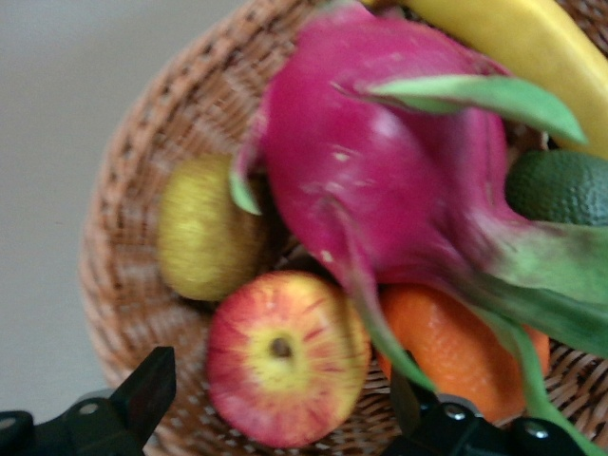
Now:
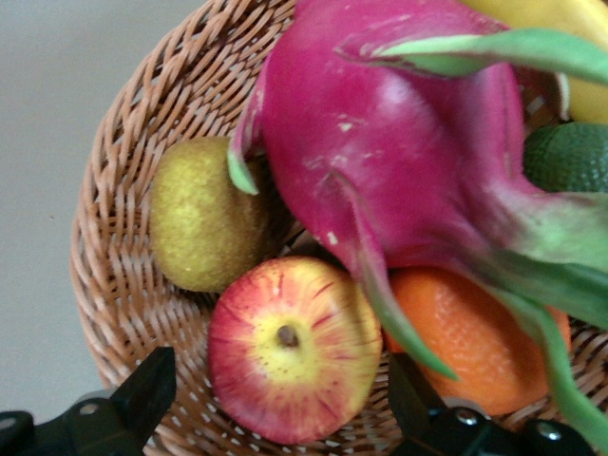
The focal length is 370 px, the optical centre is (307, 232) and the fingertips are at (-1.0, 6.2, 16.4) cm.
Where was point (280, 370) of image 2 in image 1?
[272, 379]
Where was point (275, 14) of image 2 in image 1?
[277, 38]
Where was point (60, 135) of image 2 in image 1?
[67, 143]
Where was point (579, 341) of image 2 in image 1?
[556, 355]
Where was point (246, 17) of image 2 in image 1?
[250, 40]
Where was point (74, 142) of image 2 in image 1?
[81, 151]
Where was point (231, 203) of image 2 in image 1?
[232, 219]
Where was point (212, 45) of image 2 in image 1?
[217, 66]
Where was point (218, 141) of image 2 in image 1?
[222, 159]
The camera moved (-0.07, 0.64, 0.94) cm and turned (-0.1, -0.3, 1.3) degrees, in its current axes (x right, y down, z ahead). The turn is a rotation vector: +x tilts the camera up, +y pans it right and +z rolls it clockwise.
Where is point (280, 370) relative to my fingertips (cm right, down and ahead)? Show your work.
Match in image 1: (272, 379)
Lens distortion: small
Corrected for the turn = (272, 379) rotated by (0.1, 0.3, -1.3) degrees = (277, 379)
Shift in y = 379 - 370 = 9 px, too small to triangulate
Depth ≈ 13.9 cm
Right of the camera = (x - centre x) * depth / focal length = (280 - 307) * 13.9 / 370 = -1.0 cm
Down from the camera = (y - centre y) * depth / focal length = (370 - 232) * 13.9 / 370 = 5.2 cm
Offset = (right, down, depth) - fingertips = (-1.0, 5.2, 13.9) - (-1.0, 6.2, 16.4) = (0.0, -1.0, -2.5) cm
Between the fingers? maybe
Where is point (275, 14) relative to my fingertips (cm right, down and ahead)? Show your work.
Match in image 1: (277, 38)
Lens distortion: small
Corrected for the turn = (277, 38) rotated by (0.1, 0.3, -1.3) degrees = (275, 38)
Shift in y = 38 - 14 = 24 px
Pixels from centre = 38 - 232 = -194 px
Depth = (focal length * move down - pixels from centre * move ahead) / shift = (370 * 0.64 - (-194) * 0.94) / 24 = (236.8 - (-182.36)) / 24 = 419.16 / 24 = 17.5 cm
Right of the camera = (x - centre x) * depth / focal length = (275 - 307) * 17.5 / 370 = -1.5 cm
Down from the camera = (y - centre y) * depth / focal length = (14 - 232) * 17.5 / 370 = -10.3 cm
Offset = (right, down, depth) - fingertips = (-1.5, -10.3, 17.5) - (-1.0, 6.2, 16.4) = (-0.5, -16.5, 1.1) cm
Between the fingers? no
